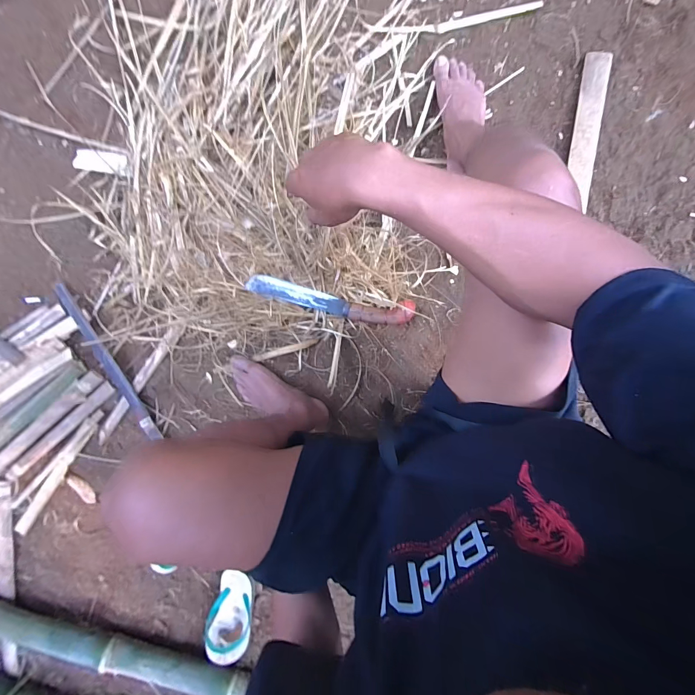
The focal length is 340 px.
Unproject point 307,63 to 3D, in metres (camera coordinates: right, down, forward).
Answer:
(-0.077, -0.554, 0.668)

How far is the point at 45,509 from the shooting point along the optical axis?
88.1 cm

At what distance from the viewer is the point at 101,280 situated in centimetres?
80.7

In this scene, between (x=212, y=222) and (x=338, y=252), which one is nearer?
(x=338, y=252)

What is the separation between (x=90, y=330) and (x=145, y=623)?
2.488 ft

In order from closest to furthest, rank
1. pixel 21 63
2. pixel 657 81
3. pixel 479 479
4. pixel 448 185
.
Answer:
1. pixel 448 185
2. pixel 479 479
3. pixel 657 81
4. pixel 21 63

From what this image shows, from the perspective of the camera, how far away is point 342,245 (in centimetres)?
66.1

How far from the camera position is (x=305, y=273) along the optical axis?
2.300 ft

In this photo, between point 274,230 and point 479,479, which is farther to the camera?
point 274,230

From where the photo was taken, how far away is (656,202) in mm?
644

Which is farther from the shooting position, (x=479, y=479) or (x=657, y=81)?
(x=657, y=81)

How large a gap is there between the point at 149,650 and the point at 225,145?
46.55 inches

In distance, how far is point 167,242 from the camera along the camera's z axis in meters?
0.71

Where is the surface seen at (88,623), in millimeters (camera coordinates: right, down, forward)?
(-683, 729, 903)

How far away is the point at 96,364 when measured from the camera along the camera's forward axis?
81.4cm

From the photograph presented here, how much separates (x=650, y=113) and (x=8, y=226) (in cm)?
135.8

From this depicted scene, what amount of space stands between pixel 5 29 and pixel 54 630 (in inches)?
57.06

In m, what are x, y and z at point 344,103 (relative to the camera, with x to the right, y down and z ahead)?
(-0.005, -0.460, 0.646)

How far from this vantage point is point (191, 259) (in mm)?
727

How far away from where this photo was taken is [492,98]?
677mm

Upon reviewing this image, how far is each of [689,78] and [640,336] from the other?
2.563 ft

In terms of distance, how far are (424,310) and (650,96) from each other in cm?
56.3

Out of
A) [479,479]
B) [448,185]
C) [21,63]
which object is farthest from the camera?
[21,63]
